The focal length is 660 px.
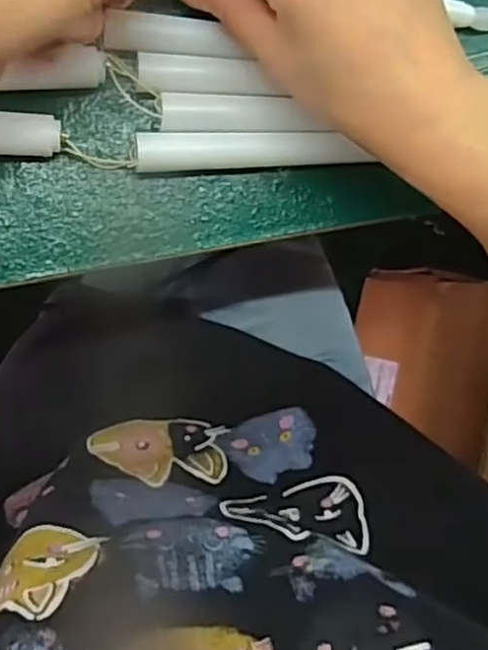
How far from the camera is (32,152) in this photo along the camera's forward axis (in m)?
0.256

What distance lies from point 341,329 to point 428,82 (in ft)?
1.070

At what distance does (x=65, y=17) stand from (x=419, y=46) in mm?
121

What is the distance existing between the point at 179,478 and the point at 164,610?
5.07 inches

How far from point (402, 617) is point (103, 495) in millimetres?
161

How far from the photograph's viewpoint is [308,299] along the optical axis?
521 millimetres

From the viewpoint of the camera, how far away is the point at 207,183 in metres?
0.286

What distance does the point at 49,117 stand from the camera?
256 millimetres

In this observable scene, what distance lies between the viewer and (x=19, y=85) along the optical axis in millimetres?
245

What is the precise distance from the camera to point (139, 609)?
28.0 cm

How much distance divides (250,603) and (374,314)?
2.668ft

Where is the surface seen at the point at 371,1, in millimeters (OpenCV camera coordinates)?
(43, -109, 211)

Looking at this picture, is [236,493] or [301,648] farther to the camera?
[236,493]

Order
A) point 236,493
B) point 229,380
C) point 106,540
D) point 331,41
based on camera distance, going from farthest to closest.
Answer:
point 229,380, point 236,493, point 106,540, point 331,41

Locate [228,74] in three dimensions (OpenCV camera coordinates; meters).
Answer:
(-0.007, -0.107, 0.266)

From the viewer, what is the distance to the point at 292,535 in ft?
1.102

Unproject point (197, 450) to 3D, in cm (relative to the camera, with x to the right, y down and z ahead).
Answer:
(-3.1, 7.5, 43.2)

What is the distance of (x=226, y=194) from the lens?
0.289 m

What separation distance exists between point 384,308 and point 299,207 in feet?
2.446

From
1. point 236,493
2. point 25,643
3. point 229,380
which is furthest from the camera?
point 229,380

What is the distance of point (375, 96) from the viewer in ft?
0.740

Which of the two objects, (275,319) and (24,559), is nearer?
(24,559)

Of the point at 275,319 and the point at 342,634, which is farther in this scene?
the point at 275,319
